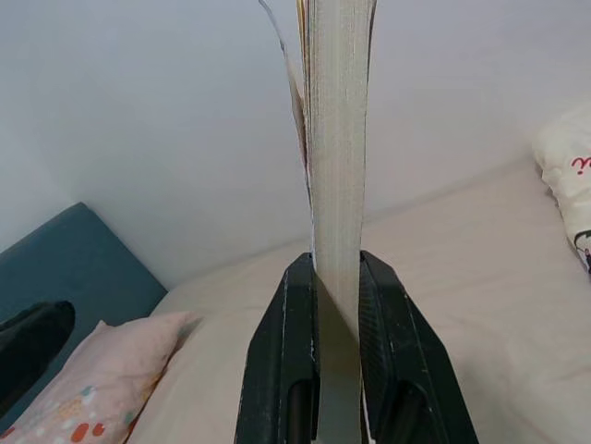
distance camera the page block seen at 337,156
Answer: 8.9 cm
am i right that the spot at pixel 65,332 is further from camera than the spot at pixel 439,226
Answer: No
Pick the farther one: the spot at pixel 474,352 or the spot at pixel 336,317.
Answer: The spot at pixel 474,352
